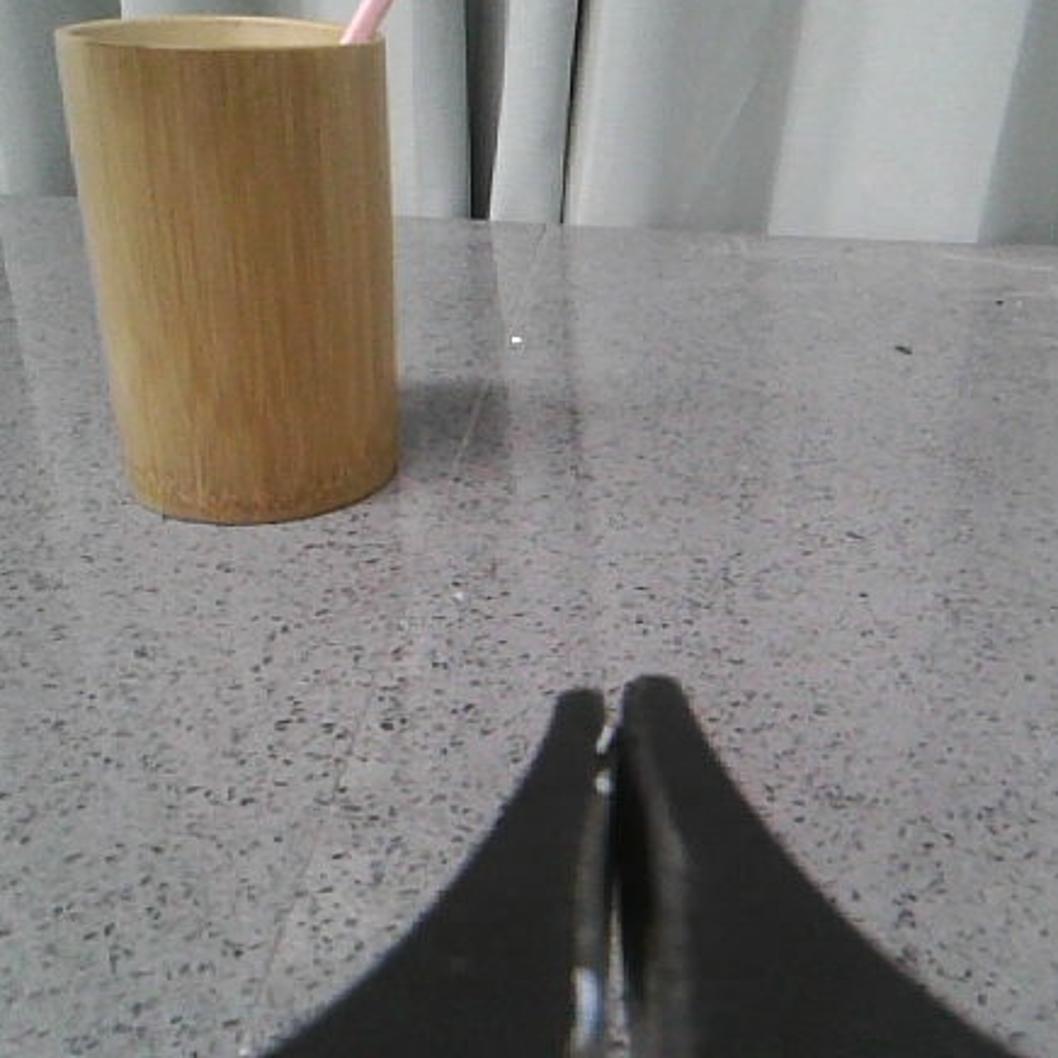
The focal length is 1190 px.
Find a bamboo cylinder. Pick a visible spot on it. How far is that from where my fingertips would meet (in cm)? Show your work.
Where the fingertips would meet: at (646, 775), depth ~ 11.7 cm
Bamboo cylinder: at (226, 137), depth ~ 29.0 cm
Forward = object depth - fingertip depth = 29.0 - 11.7 = 17.3 cm
Right of the fingertips ~ -9.7 cm
Down from the fingertips ~ -10.7 cm
Distance = sqrt(forward**2 + right**2 + down**2) = sqrt(17.3**2 + (-9.7)**2 + (-10.7)**2) = 22.5 cm
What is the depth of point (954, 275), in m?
0.609
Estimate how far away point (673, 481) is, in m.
0.377
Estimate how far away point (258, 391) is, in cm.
32.0
